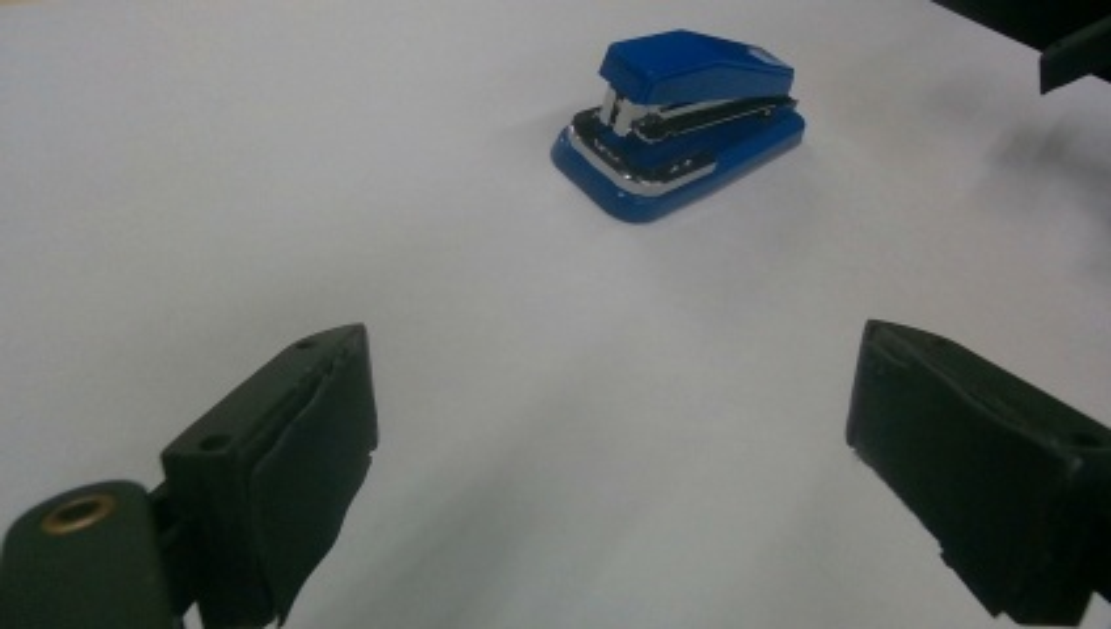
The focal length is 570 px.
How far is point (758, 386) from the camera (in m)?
0.190
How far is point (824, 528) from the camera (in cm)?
16.2
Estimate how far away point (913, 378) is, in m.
0.079
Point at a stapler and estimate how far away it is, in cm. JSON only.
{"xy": [695, 119], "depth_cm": 23.9}
